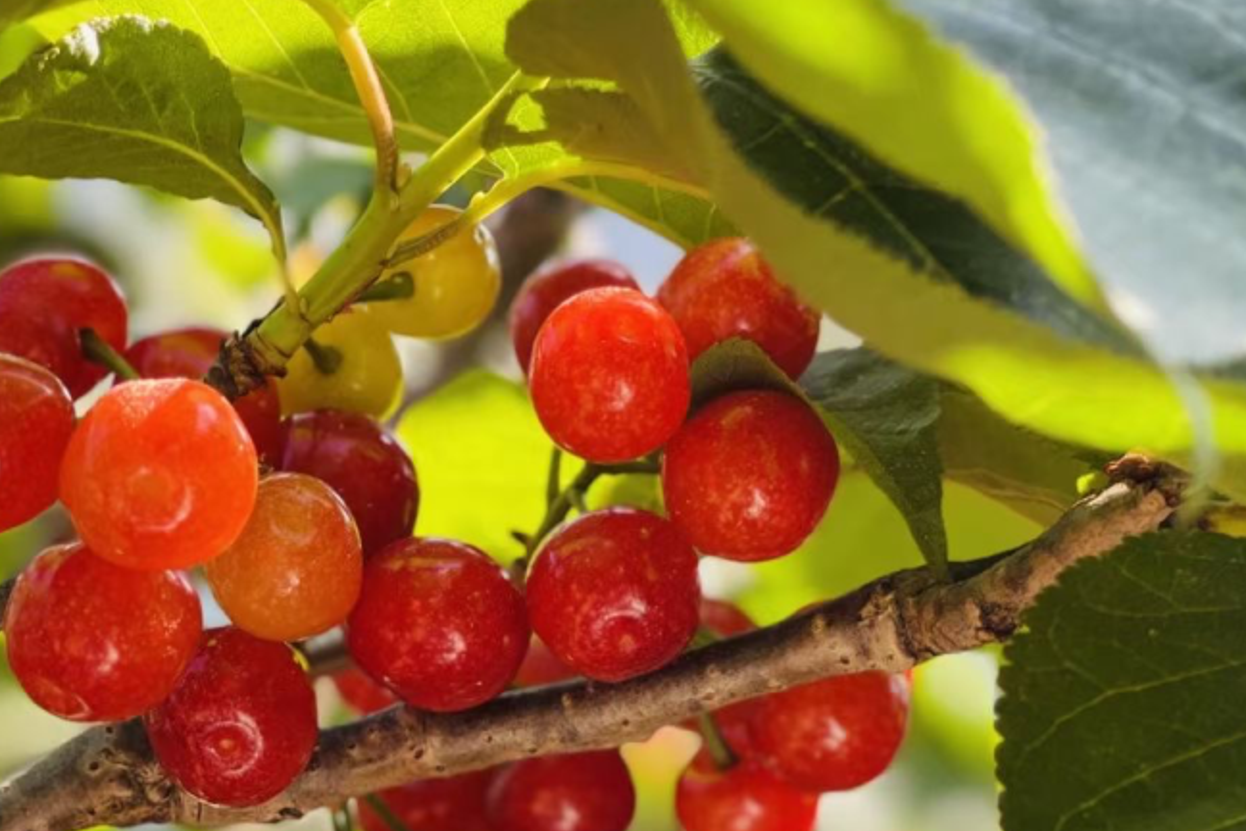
distance from camera to the red cherry at [99, 635] (m)? Roughly is fine. Use a full sentence. Answer: In this image, the depth of the red cherry at [99, 635] is roughly 0.24 meters.
How far is it from the red cherry at [99, 635] over to the cherry at [160, 476] (m)? Roughly is fine. Use a full sentence. Answer: Measured in 3D, the distance from the red cherry at [99, 635] to the cherry at [160, 476] is 0.02 meters.
Camera distance of the cherry at [160, 476] (m)? Roughly is fine. Use a full sentence. Answer: The cherry at [160, 476] is at a depth of 0.23 meters.
